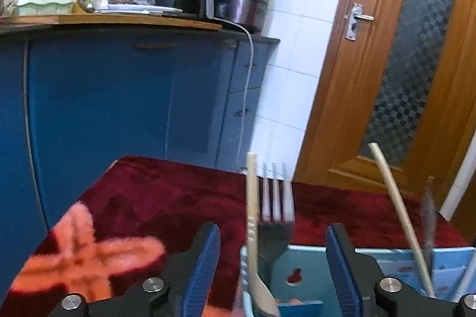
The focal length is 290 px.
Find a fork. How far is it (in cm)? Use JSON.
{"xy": [277, 211], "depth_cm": 14.7}
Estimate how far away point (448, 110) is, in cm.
123.4
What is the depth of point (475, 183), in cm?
113.7
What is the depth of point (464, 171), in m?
1.273
